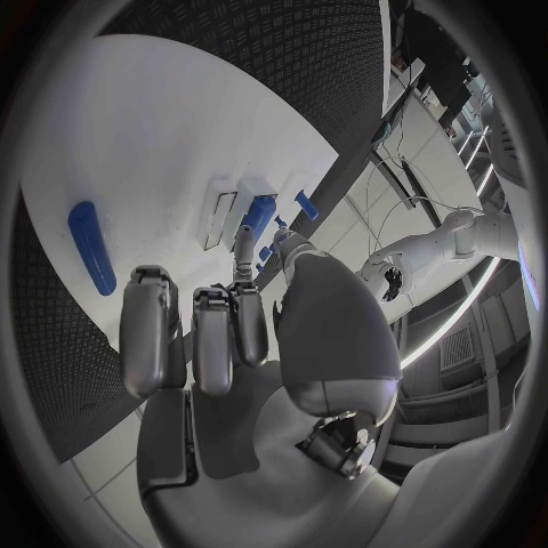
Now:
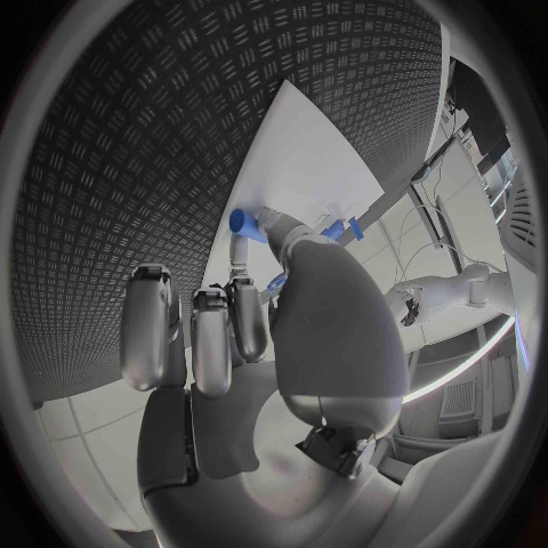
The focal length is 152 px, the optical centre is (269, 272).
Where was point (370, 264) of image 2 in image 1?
[343, 242]
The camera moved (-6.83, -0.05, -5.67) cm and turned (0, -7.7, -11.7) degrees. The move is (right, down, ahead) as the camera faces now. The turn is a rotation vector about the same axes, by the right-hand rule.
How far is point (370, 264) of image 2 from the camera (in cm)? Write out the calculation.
Same point in image 1: (343, 242)
Lens distortion: too large to triangulate
Depth ≈ 131.4 cm
